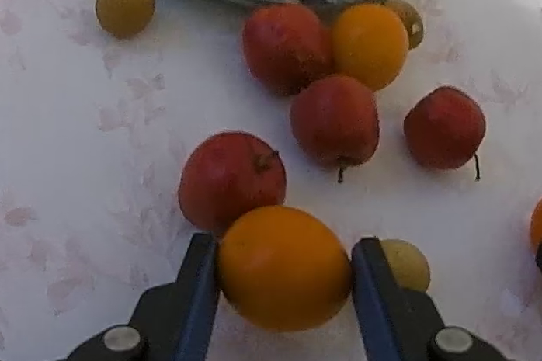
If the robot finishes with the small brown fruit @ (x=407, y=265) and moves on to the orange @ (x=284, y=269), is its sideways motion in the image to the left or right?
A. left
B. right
A. left

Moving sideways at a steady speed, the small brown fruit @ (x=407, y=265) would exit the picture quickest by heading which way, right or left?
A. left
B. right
B. right

